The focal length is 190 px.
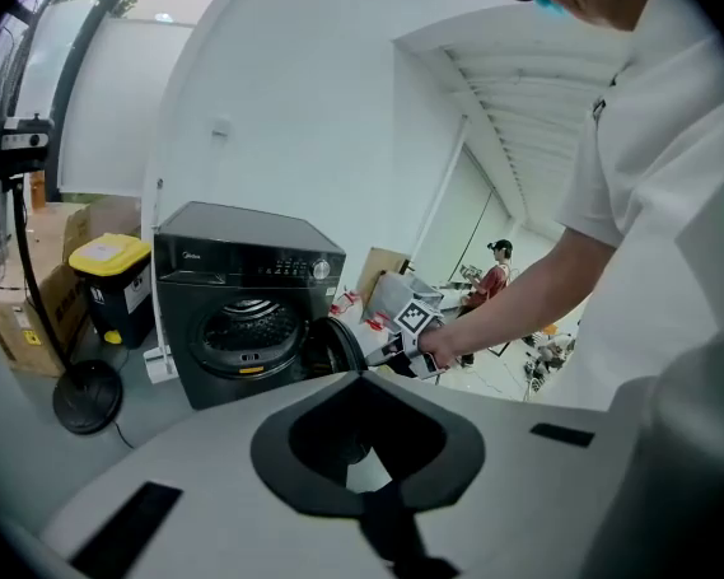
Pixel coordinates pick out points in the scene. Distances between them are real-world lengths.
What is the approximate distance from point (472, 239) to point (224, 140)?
3775mm

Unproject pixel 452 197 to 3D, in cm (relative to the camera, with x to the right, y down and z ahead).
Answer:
(118.4, -119.0, 221.9)

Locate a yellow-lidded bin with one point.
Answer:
(110, 286)

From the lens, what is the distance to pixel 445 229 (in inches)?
98.21

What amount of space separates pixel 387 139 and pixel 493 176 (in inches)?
96.40

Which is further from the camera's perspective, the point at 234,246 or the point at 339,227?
the point at 339,227

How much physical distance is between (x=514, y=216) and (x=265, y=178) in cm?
552.5

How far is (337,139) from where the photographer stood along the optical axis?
106.7 centimetres

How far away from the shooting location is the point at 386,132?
1.206 meters

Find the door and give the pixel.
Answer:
(336,348)

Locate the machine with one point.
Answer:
(246, 302)

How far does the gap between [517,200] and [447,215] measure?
2.557 meters

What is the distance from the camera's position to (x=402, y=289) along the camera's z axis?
1750 millimetres

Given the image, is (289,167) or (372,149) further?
(372,149)

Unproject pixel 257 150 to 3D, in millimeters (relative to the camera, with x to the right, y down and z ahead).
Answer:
(-598, -790, 863)

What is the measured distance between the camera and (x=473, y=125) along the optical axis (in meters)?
1.593

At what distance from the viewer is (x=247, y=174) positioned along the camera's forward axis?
0.904 metres

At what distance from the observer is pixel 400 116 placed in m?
1.177

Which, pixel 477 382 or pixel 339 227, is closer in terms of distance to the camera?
pixel 339 227

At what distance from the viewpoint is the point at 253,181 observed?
3.100 ft
